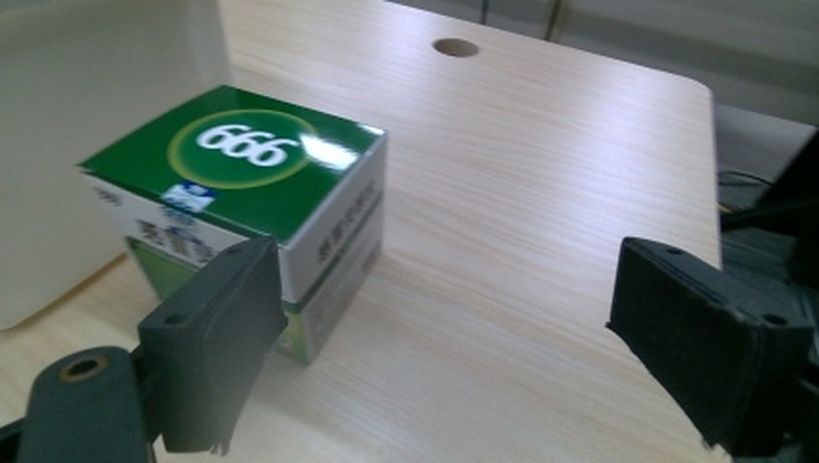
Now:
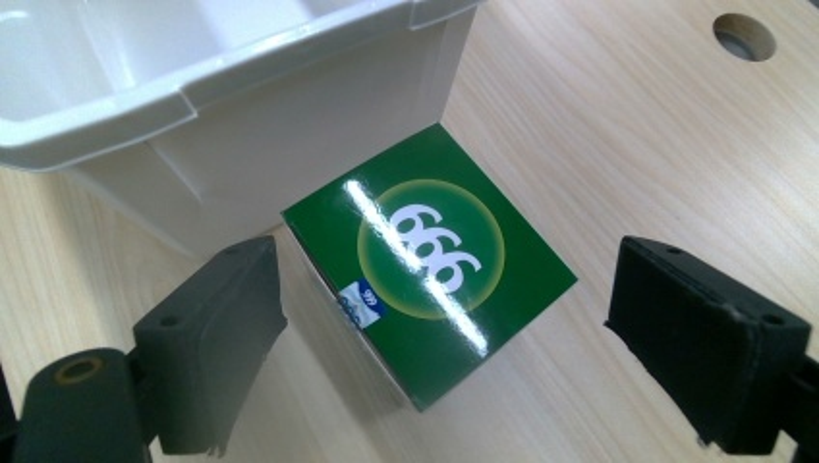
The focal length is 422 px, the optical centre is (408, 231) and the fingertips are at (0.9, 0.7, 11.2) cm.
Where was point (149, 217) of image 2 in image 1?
out of view
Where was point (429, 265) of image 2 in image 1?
[248, 154]
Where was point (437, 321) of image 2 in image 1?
[276, 182]
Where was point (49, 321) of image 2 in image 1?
out of view
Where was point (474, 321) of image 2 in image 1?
[312, 172]
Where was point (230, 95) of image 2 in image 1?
out of view
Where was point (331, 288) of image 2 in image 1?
[149, 197]
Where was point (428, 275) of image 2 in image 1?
[250, 160]
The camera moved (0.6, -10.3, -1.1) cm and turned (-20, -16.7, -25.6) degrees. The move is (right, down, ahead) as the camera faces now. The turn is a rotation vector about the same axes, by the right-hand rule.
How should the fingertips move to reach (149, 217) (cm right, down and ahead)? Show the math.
In image 1: out of view, so can't triangulate
Estimated depth ~ 15.7 cm
Right of the camera = (x - centre x) * depth / focal length = (149 - 408) * 15.7 / 422 = -9.6 cm
Down from the camera = (y - centre y) * depth / focal length = (217 - 231) * 15.7 / 422 = -0.5 cm
From the fingertips = (right, down, depth) - fingertips = (-9.6, -0.5, 15.7) - (0.9, 0.7, 11.2) = (-10.5, -1.2, 4.5) cm
Between the fingers? no
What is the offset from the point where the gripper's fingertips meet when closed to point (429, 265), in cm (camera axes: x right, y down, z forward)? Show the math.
In image 1: (248, 154)
Lens distortion: small
Without the rotation = (248, 154) rotated by (20, 16.7, 25.6) degrees = (449, -46)
Disparity in y = -46 - 265 = -311 px
Pixels from centre = -46 - 231 = -277 px
Depth = (focal length * move down - pixels from centre * move ahead) / disparity = (422 * (-10.3) - (-277) * (-1.1)) / (-311) = (-4346.6 - 304.7) / (-311) = -4651.3 / (-311) = 15.0 cm
Right of the camera = (x - centre x) * depth / focal length = (429 - 408) * 15.0 / 422 = 0.7 cm
Down from the camera = (y - centre y) * depth / focal length = (265 - 231) * 15.0 / 422 = 1.2 cm
From the fingertips = (right, down, depth) - fingertips = (0.7, 1.2, 15.0) - (0.9, 0.7, 11.2) = (-0.2, 0.5, 3.8) cm
Between the fingers? no
